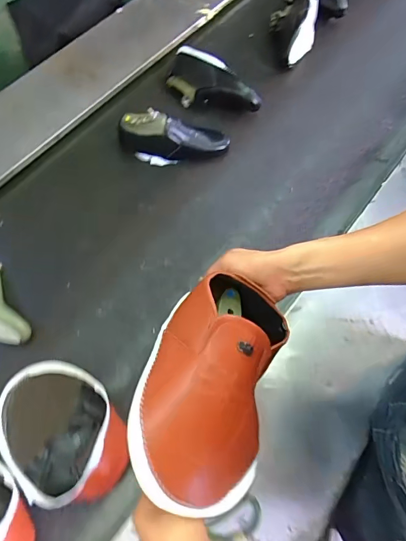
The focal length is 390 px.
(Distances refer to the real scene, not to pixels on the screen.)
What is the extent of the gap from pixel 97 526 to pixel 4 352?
0.34 meters

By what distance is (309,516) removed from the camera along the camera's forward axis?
633mm

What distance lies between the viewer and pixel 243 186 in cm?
91.0

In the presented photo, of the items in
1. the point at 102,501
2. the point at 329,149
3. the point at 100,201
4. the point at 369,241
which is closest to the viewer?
the point at 369,241

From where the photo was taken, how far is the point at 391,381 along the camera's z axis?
642 millimetres

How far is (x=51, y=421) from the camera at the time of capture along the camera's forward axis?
0.77 meters

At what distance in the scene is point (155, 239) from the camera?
2.806ft

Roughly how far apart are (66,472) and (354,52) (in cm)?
121.6

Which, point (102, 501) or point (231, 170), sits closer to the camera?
point (102, 501)

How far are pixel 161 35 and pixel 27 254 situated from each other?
70.5cm

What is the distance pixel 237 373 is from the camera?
16.35 inches

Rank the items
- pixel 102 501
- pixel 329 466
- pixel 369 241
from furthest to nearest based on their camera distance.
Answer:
1. pixel 329 466
2. pixel 102 501
3. pixel 369 241

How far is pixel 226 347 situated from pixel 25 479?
0.44m

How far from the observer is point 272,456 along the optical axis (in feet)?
2.44

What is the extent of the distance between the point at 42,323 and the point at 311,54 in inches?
37.62

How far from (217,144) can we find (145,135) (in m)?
0.17

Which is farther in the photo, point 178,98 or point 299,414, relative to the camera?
point 178,98

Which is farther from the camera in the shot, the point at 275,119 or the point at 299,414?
the point at 275,119

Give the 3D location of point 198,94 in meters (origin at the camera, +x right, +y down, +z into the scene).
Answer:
(-0.014, -0.436, 0.962)

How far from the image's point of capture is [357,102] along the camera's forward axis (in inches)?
40.65

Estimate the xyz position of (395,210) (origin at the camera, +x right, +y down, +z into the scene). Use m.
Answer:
(0.397, -0.125, 0.835)

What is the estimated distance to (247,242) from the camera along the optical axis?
871mm

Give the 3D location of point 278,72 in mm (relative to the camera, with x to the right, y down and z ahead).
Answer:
(195, -517, 1028)
